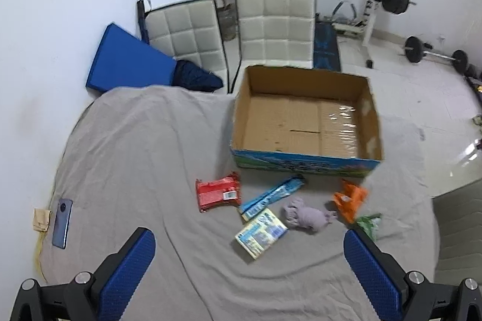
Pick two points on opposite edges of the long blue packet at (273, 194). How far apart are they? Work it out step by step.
Physical span ≈ 16.0 cm
Opposite edges: (241, 215), (302, 177)
Span in pixels = sqrt((302 - 241)^2 + (215 - 177)^2) = 72 px
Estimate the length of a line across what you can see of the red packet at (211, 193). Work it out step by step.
Physical span ≈ 9.7 cm
Opposite edges: (196, 196), (239, 188)
Span in pixels = sqrt((239 - 196)^2 + (196 - 188)^2) = 44 px
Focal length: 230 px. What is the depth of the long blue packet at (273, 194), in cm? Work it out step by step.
Distance from the camera = focal length * physical span / span in pixels = 230 * 16.0 / 72 = 51.1 cm
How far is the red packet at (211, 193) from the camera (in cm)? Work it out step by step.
Distance from the camera = focal length * physical span / span in pixels = 230 * 9.7 / 44 = 50.7 cm
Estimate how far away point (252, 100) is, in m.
0.61
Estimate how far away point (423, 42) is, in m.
1.68
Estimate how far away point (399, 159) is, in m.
0.51
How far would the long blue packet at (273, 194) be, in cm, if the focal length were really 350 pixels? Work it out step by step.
Distance from the camera = focal length * physical span / span in pixels = 350 * 16.0 / 72 = 77.8 cm
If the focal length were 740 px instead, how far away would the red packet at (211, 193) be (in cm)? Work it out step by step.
Distance from the camera = focal length * physical span / span in pixels = 740 * 9.7 / 44 = 163.1 cm
